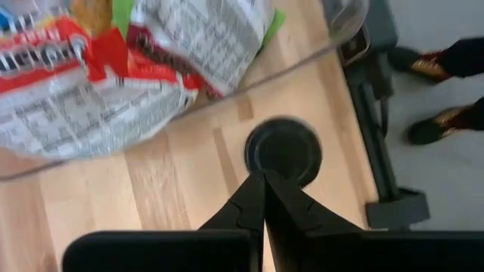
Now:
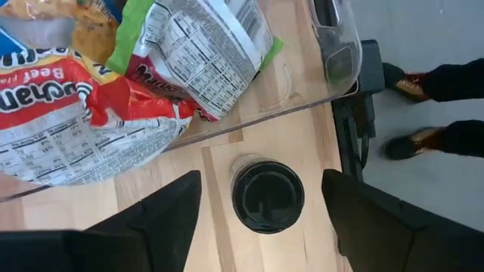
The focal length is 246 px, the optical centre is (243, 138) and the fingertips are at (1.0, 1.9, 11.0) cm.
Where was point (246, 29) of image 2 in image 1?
out of view
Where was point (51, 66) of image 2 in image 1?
[46, 27]
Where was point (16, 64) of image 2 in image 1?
[14, 31]
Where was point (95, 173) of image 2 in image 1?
[102, 144]
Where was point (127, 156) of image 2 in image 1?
[133, 125]
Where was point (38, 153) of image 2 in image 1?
[42, 121]
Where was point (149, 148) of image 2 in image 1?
[155, 116]
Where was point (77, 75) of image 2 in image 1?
[72, 33]
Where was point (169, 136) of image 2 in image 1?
[174, 102]
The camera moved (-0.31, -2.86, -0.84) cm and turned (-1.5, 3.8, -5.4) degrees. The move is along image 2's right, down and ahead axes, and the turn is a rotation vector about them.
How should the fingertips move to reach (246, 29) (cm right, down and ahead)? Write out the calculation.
In image 1: out of view, so can't triangulate
Depth by eye ≈ 17.7 cm
Right of the camera = (x - centre x) * depth / focal length = (246 - 243) * 17.7 / 246 = 0.2 cm
Down from the camera = (y - centre y) * depth / focal length = (29 - 138) * 17.7 / 246 = -7.8 cm
From the fingertips = (right, down, depth) - fingertips = (0.2, -7.8, 17.7) - (1.0, 1.9, 11.0) = (-0.8, -9.7, 6.7) cm
Would closing now pinch that exact spot? no
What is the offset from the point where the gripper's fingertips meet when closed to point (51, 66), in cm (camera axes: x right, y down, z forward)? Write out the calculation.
In image 1: (46, 27)
Lens distortion: small
Corrected for the turn = (46, 27) rotated by (1.5, -3.8, 5.4) degrees = (27, -8)
Shift in y = -8 - 66 = -74 px
Pixels from centre = -8 - 138 = -146 px
Depth = (focal length * move down - pixels from centre * move ahead) / shift = (246 * (-2.86) - (-146) * (-0.84)) / (-74) = (-703.56 - 122.64) / (-74) = -826.2 / (-74) = 11.2 cm
Right of the camera ≈ -8.9 cm
Down from the camera ≈ -3.4 cm
From the fingertips = (right, down, depth) - fingertips = (-8.9, -3.4, 11.2) - (1.0, 1.9, 11.0) = (-9.9, -5.3, 0.2) cm
Would closing now pinch that exact spot? no
